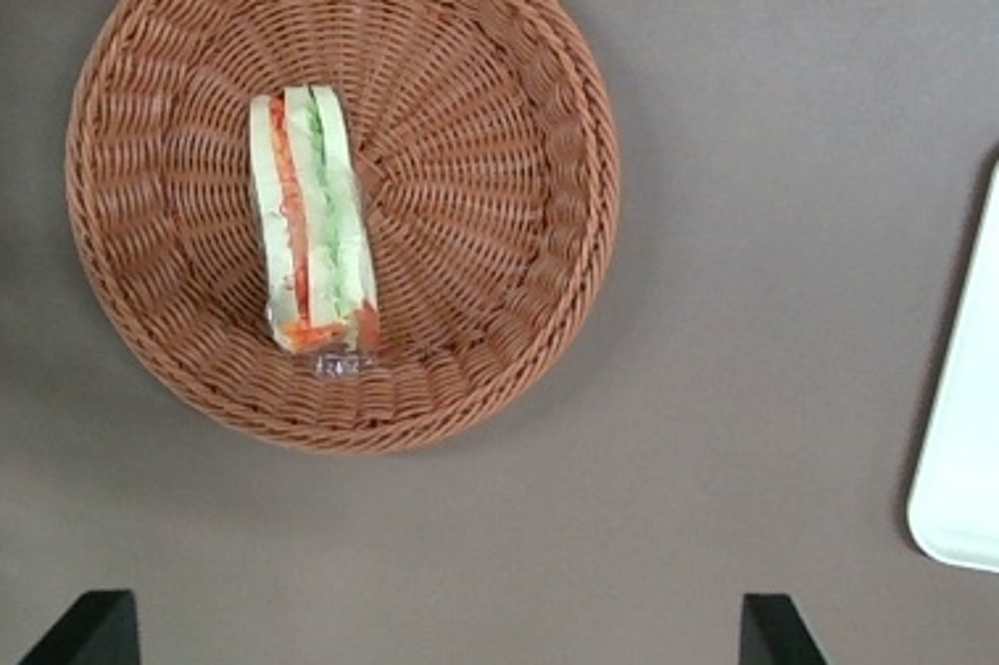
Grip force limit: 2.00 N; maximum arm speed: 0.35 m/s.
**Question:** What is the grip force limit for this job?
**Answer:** 2.00 N

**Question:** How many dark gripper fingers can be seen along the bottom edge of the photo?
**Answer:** Two

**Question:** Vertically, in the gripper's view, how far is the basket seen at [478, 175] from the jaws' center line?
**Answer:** 4.2 centimetres up.

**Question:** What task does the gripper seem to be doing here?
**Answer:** Moving a wrapped sandwich into or out of a basket

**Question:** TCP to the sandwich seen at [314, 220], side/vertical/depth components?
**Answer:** 8.9 centimetres left, 2.4 centimetres up, 35.3 centimetres forward.

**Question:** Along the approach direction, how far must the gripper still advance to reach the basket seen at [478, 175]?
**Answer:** About 42.5 centimetres.

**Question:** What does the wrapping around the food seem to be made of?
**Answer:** Clear plastic

